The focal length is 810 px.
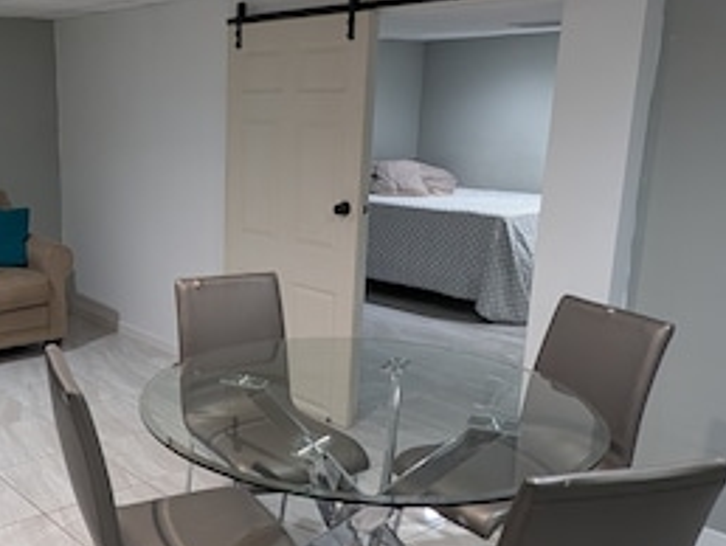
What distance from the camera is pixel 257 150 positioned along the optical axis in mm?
4028

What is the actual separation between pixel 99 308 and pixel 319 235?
222cm

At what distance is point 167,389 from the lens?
2431 millimetres

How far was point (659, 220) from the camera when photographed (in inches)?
120

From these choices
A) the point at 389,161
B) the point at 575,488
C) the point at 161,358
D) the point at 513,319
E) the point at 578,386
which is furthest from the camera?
the point at 389,161

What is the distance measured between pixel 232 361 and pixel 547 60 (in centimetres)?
528

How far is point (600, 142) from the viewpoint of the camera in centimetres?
304

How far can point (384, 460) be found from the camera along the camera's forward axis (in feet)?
7.41

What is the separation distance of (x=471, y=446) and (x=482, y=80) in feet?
18.9

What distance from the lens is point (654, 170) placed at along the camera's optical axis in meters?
3.03

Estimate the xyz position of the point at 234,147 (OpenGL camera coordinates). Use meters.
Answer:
(-0.67, 0.63, -4.13)

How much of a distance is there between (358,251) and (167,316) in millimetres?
1563

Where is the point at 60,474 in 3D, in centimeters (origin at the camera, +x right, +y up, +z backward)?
(-121, -82, -307)

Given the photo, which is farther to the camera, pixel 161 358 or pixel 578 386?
pixel 161 358

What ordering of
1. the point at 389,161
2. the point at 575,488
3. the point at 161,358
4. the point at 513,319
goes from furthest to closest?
the point at 389,161 > the point at 513,319 > the point at 161,358 > the point at 575,488

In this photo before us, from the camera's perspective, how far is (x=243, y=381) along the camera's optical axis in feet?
8.45

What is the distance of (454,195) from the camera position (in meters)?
6.91

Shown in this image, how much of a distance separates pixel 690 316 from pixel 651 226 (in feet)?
1.05

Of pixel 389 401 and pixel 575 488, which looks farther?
pixel 389 401

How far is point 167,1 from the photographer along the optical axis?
4.38 meters

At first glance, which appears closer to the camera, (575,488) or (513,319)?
(575,488)

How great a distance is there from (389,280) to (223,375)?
3.86 metres

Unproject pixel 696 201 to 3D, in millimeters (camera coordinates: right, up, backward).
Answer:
(1007, 219, -2968)
